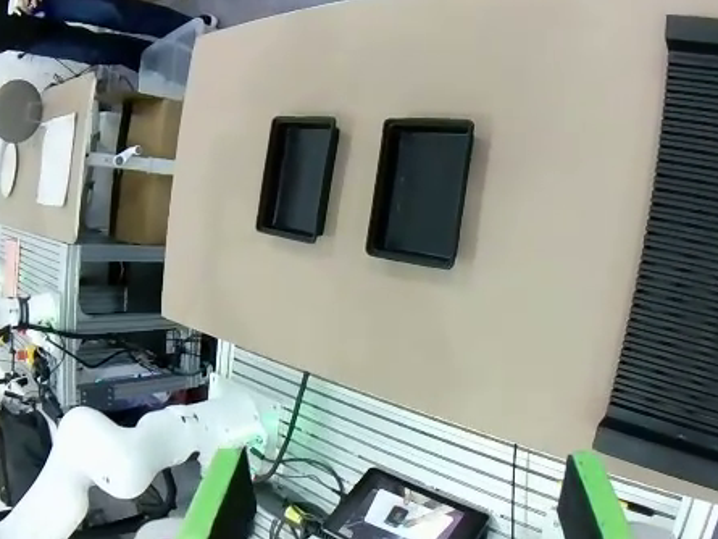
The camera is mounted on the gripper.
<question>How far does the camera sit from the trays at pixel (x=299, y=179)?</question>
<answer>Its depth is about 0.919 meters.</answer>
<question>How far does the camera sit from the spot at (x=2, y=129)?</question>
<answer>Its depth is about 1.903 meters.</answer>
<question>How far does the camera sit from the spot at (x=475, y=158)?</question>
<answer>Its depth is about 0.722 meters.</answer>
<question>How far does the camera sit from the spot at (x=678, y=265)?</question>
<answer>Its depth is about 0.539 meters.</answer>
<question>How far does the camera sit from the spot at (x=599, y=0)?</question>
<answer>Its depth is about 0.608 meters.</answer>
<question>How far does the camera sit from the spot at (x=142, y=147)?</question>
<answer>Its depth is about 2.206 meters.</answer>
